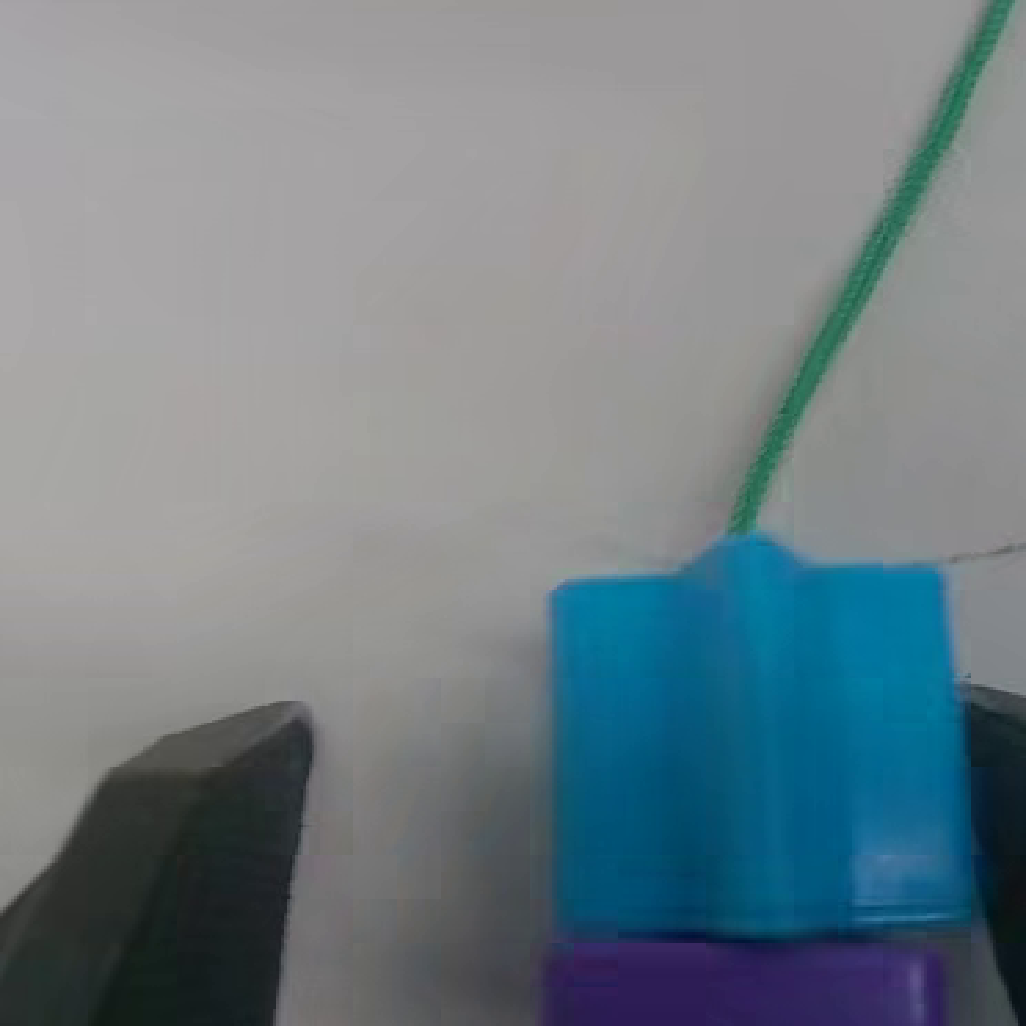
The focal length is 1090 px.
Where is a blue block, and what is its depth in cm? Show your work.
Pixel: (759, 729)
Endpoints: (554, 740), (960, 732)
Span in the image = √((960 − 554)² + (740 − 732)²) = 406 px
Physical span ≈ 3.0 cm
Depth = focal length × physical span / span in the image = 1090 × 3.0 / 406 = 8.1 cm
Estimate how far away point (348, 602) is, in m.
0.115
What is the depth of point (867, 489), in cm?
11.0
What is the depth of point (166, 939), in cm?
6.8
